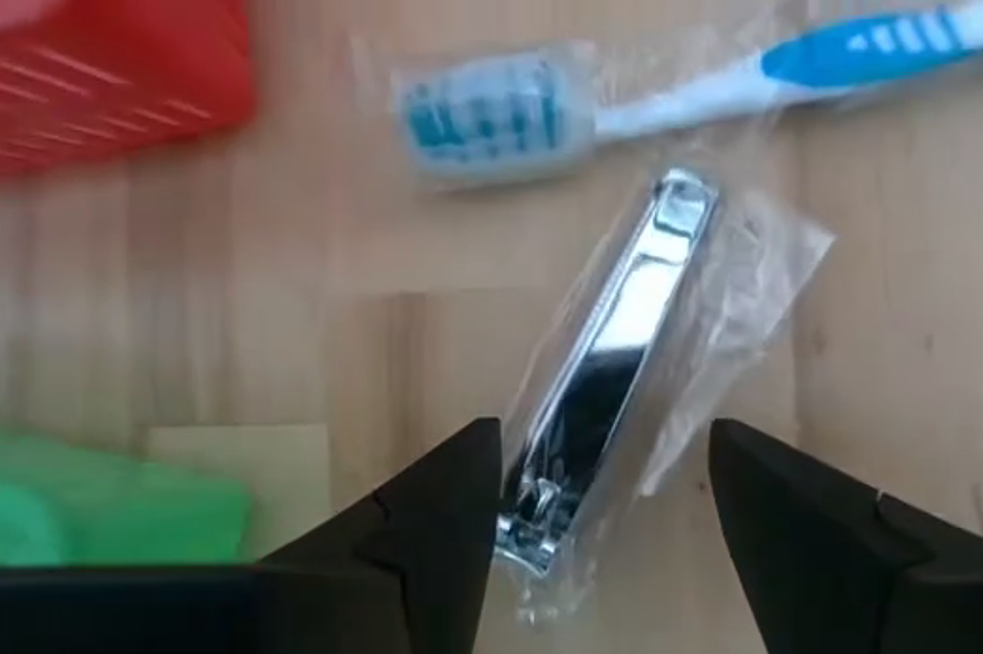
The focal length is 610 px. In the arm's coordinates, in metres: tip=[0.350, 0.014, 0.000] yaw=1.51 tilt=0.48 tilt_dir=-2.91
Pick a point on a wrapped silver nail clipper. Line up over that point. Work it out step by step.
Wrapped silver nail clipper: pixel (604, 368)
Spot straight below the gripper: (611, 450)
Offset right in the picture: about -0.001 m
Offset up in the picture: about 0.015 m
Picture right, in the arm's axes = (cos(yaw), sin(yaw)) = (cos(1.51), sin(1.51)) = (0.061, 0.998)
Picture up, in the arm's axes = (-sin(yaw), cos(yaw)) = (-0.998, 0.061)
Move = offset right * picture right + offset up * picture up = -0.001 * (0.061, 0.998) + 0.015 * (-0.998, 0.061) = (-0.015, 0.000) m
Goal = tip + move = (0.350, 0.014) + (-0.015, 0.000) = (0.335, 0.014) m
Distance to move = sqrt((-0.015)^2 + 0.000^2) = 0.015 m
Lined up before moving (within 0.02 m)? 0.015 < 0.02, so yes
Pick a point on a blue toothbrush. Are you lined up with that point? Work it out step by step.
Blue toothbrush: pixel (738, 85)
Spot straight below the gripper: (611, 450)
Offset right in the picture: about 0.025 m
Offset up in the picture: about 0.067 m
Picture right, in the arm's axes = (cos(yaw), sin(yaw)) = (cos(1.51), sin(1.51)) = (0.061, 0.998)
Picture up, in the arm's axes = (-sin(yaw), cos(yaw)) = (-0.998, 0.061)
Move = offset right * picture right + offset up * picture up = 0.025 * (0.061, 0.998) + 0.067 * (-0.998, 0.061) = (-0.065, 0.029) m
Goal = tip + move = (0.350, 0.014) + (-0.065, 0.029) = (0.285, 0.043) m
Distance to move = sqrt((-0.065)^2 + 0.029^2) = 0.071 m
Lined up (within 0.02 m)? 0.071 >= 0.02, so no
